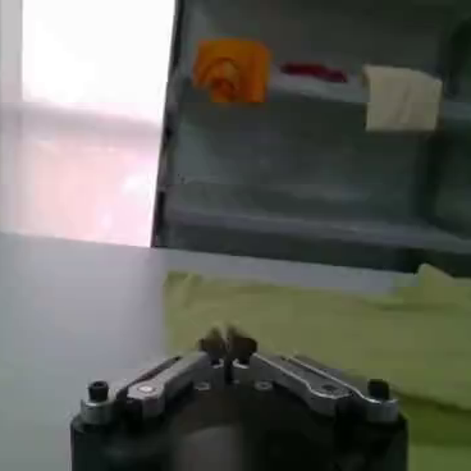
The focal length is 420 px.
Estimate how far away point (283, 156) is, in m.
1.453
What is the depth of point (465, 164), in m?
1.349
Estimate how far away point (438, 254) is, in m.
1.395
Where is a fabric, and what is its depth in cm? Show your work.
Pixel: (231, 68)
Opposite edges: (193, 68), (267, 73)
Apparent size = sqrt((267 - 193)^2 + (73 - 68)^2) = 74 px
True size: about 18.1 cm
Distance = focal length * true size / apparent size = 420 * 18.1 / 74 = 102.7 cm
